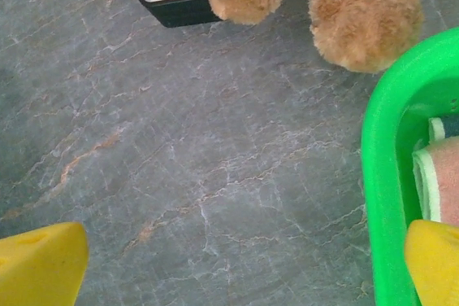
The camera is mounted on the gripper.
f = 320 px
Which side of the frame, right or left, holds the towel at (458, 168)?
Right.
If only the right half of the picture were kept, would the teddy bear at (366, 17) be cropped out?
No.
The green basket at (449, 74) should sit in the middle of the final image. Adding canvas is not allowed, only trimming: which side, left or right?
Left.
